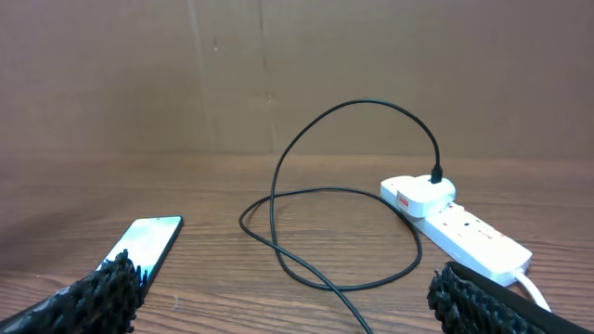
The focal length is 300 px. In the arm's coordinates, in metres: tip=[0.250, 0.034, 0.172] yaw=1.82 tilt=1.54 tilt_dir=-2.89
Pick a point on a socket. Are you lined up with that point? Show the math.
Socket: pixel (463, 227)
Going straight down, the gripper lands: below the image
Error right in the image ~ 0.187 m
Error up in the image ~ 0.213 m
Image right, in the arm's axes = (cos(yaw), sin(yaw)) = (cos(1.82), sin(1.82)) = (-0.247, 0.969)
Image up, in the arm's axes = (-sin(yaw), cos(yaw)) = (-0.969, -0.247)
Move = error right * image right + error up * image up = 0.187 * (-0.247, 0.969) + 0.213 * (-0.969, -0.247) = (-0.253, 0.129) m
New position = tip + move = (0.250, 0.034) + (-0.253, 0.129) = (-0.003, 0.163) m
Distance to move = sqrt((-0.253)**2 + 0.129**2) = 0.284 m
Lined up (within 0.02 m)? 0.284 >= 0.02, so no
